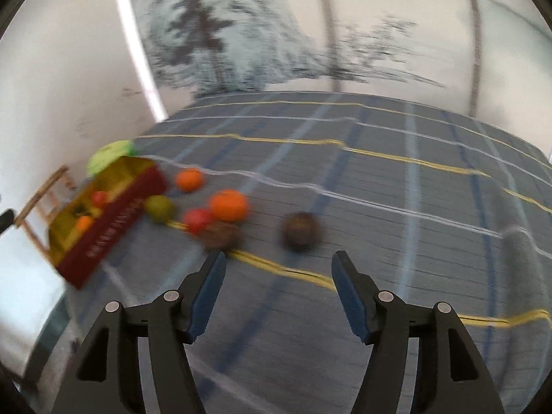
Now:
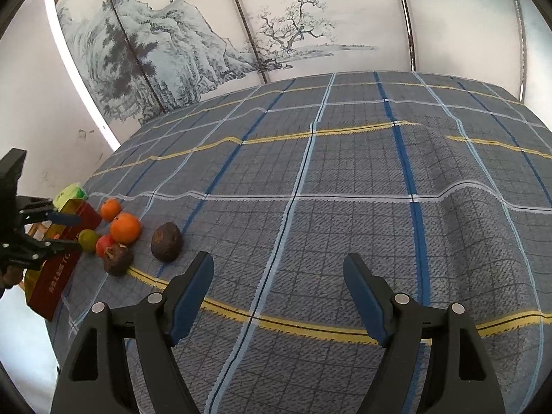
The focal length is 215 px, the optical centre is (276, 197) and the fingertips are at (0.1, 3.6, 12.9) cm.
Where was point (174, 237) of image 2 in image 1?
[312, 227]
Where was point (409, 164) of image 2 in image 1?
[483, 206]
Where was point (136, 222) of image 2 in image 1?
[246, 202]
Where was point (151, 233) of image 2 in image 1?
[272, 219]
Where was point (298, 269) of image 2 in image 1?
[425, 270]
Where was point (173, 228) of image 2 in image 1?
[311, 218]
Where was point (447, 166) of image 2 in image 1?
[506, 213]
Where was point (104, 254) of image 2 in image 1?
[205, 230]
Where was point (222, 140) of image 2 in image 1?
[325, 141]
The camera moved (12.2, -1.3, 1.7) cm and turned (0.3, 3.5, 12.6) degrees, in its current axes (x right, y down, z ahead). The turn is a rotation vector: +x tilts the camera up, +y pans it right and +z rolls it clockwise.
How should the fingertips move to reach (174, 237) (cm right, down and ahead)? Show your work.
Match in image 1: (312, 227)
Lens distortion: too large to triangulate
Depth by eye ≈ 17.2 cm
Right of the camera ≈ -9.1 cm
Down from the camera ≈ 3.5 cm
Offset = (right, down, depth) - fingertips = (-9.1, 3.5, 17.2) - (0.1, 3.6, 12.9) = (-9.2, -0.1, 4.3) cm
Between the fingers? no
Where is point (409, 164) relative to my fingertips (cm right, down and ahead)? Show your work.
Match in image 1: (483, 206)
Lens distortion: too large to triangulate
Depth by eye ≈ 17.8 cm
Right of the camera ≈ 12.9 cm
Down from the camera ≈ -3.3 cm
Offset = (right, down, depth) - fingertips = (12.9, -3.3, 17.8) - (0.1, 3.6, 12.9) = (12.8, -6.9, 4.9) cm
Between the fingers? no
